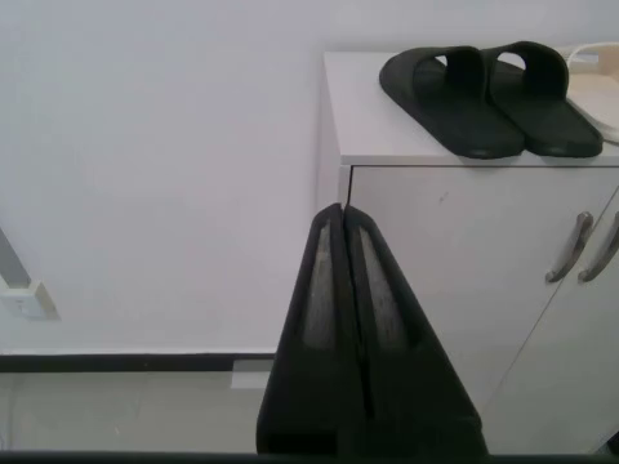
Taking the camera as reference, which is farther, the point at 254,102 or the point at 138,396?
the point at 138,396

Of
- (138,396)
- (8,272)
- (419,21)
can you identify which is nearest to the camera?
(419,21)

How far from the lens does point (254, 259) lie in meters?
0.697

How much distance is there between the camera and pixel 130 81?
0.504 metres

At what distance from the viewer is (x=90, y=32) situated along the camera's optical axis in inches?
18.39

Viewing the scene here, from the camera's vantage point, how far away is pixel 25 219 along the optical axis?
2.046 ft

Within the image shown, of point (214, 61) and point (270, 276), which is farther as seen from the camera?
point (270, 276)

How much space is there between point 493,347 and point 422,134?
0.280 metres

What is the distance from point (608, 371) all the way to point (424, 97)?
0.435 meters

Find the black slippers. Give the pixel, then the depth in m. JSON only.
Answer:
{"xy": [490, 101], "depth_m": 0.355}

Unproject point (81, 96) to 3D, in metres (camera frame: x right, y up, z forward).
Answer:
(-0.282, 0.168, 0.512)

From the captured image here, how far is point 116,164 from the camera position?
0.572 meters

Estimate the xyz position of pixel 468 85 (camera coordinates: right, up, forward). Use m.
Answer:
(0.138, 0.127, 0.363)

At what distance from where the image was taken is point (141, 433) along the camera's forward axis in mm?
794

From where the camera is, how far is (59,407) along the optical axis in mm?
819

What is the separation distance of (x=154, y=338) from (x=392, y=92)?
2.249ft

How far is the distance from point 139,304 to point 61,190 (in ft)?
0.848

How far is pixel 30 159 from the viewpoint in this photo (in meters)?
0.561
